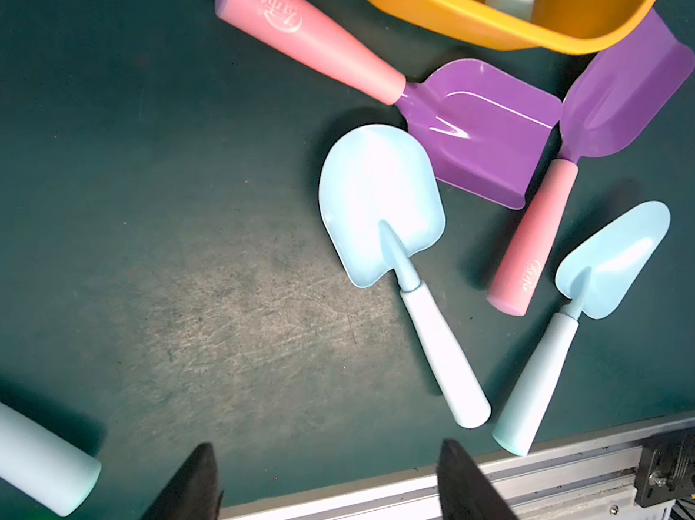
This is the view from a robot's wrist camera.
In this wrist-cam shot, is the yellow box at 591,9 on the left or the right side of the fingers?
right
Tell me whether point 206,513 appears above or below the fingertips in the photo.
below
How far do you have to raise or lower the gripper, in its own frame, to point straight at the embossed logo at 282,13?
up 8.2 centimeters
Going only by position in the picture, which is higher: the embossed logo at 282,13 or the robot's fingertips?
the embossed logo at 282,13
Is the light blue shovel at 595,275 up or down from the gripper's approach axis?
down
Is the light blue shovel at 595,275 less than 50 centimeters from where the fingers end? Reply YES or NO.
YES
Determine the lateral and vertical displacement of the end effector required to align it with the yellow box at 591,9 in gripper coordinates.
right 14.0 centimeters, up 8.4 centimeters
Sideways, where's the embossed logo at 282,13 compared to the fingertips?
left 2.1 centimeters
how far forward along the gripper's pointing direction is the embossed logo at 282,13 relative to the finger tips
13.2 centimeters
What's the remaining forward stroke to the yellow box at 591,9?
17.0 centimeters
